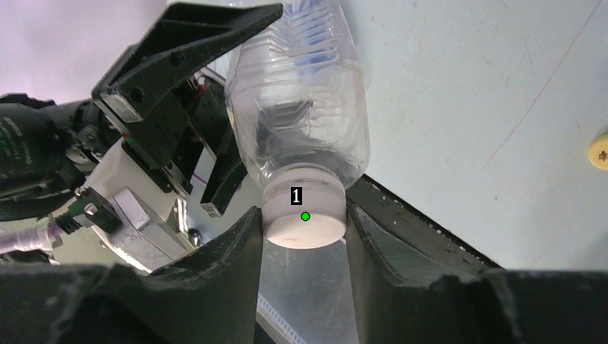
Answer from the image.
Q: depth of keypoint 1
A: About 136 millimeters.
